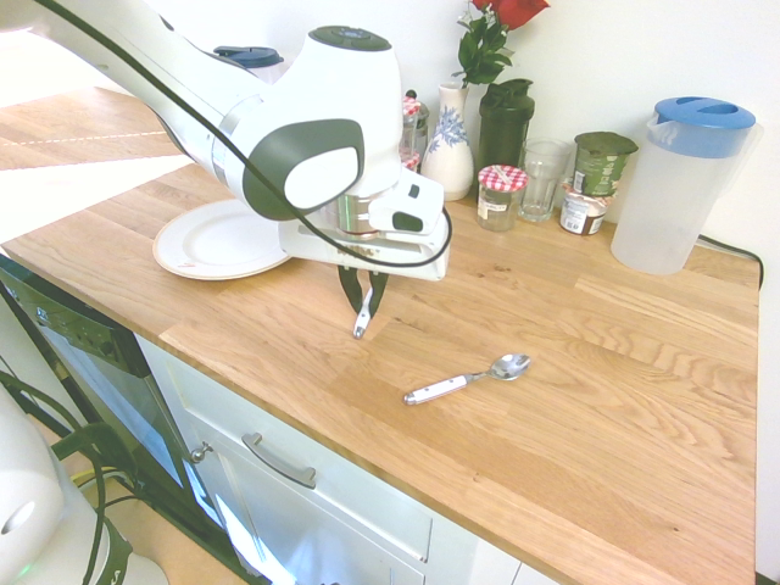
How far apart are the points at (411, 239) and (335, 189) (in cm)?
13.4
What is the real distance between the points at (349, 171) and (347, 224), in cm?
9.4
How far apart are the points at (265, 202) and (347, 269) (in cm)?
21.3
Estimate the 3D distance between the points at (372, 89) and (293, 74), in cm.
6.3
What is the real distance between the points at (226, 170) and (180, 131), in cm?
7.1
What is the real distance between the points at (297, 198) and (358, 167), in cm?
6.1
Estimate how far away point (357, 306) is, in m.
0.620
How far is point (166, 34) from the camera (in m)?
0.364
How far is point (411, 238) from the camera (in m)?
0.495
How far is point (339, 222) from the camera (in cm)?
48.5
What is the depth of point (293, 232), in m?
0.545
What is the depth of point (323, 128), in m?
0.364
